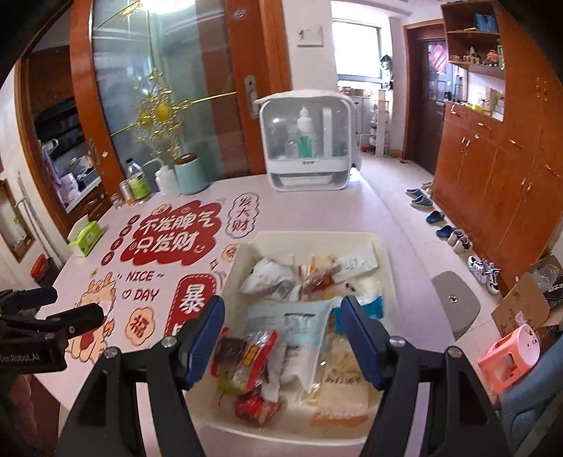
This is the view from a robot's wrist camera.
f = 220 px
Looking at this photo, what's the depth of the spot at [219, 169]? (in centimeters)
~81.3 cm

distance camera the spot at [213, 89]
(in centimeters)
~59.1 cm

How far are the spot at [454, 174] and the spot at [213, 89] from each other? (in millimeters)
~1935 mm

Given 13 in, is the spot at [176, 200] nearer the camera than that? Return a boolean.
False

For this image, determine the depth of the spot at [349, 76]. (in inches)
~94.4 in

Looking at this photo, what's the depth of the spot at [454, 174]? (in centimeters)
~138.3 cm

